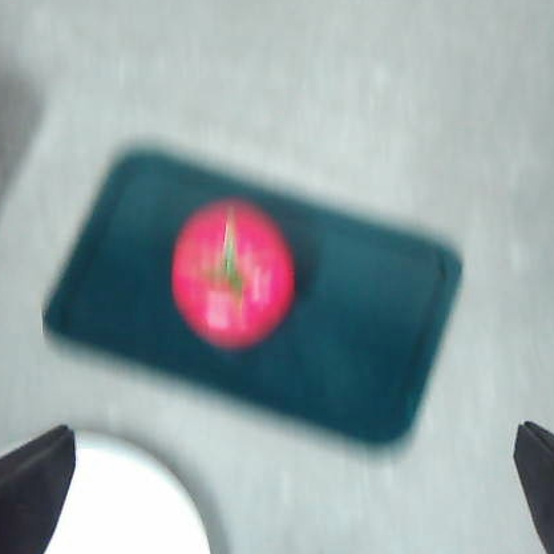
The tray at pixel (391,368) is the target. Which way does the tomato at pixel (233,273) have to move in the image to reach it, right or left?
right
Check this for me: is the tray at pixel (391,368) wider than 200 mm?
No.
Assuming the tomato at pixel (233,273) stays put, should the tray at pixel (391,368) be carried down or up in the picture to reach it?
up
